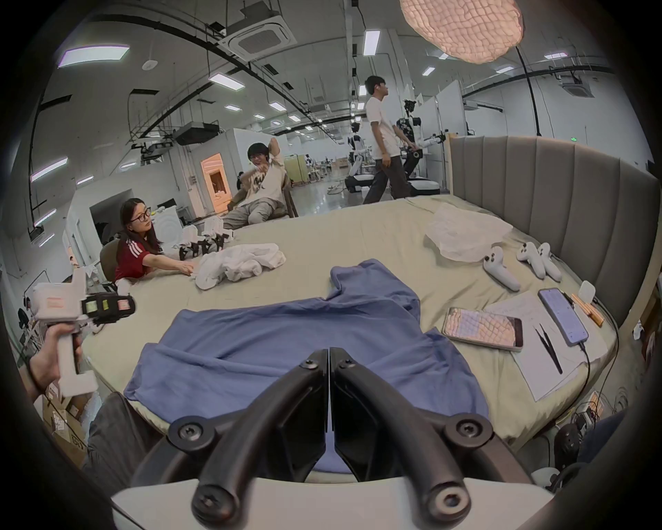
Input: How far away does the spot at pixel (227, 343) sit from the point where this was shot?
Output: 35.4 centimetres
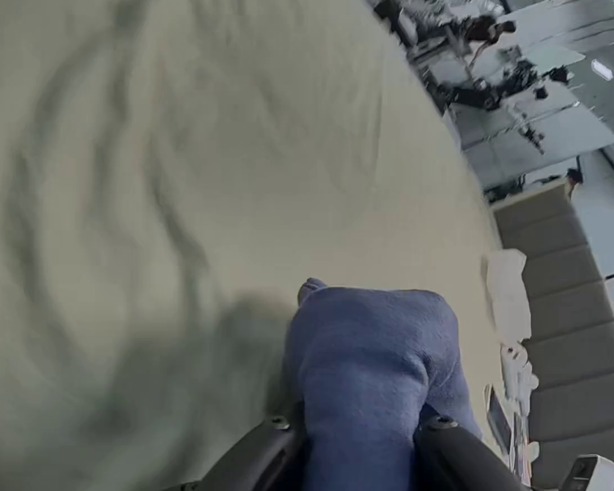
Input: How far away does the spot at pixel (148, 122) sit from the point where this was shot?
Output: 14.1 centimetres
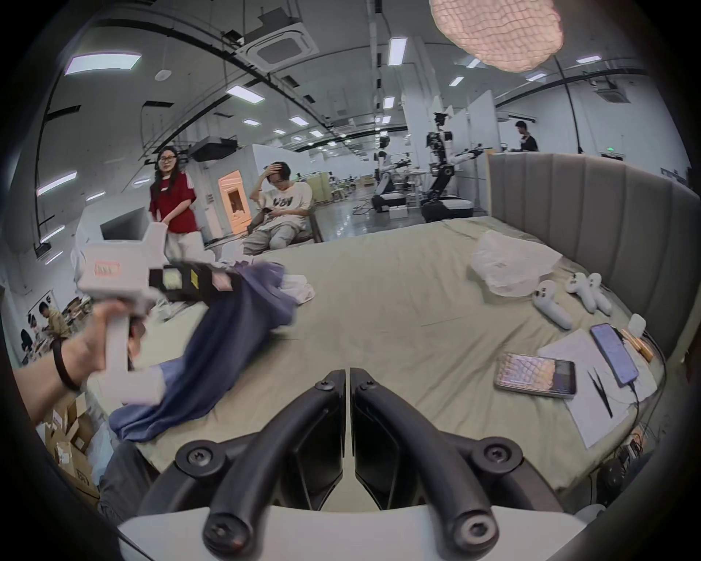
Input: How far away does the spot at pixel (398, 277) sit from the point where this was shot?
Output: 60.3 centimetres
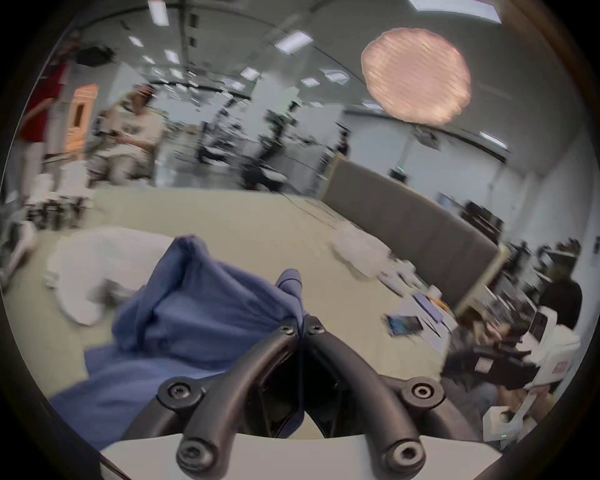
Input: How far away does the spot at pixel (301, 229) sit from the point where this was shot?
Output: 74.2 centimetres
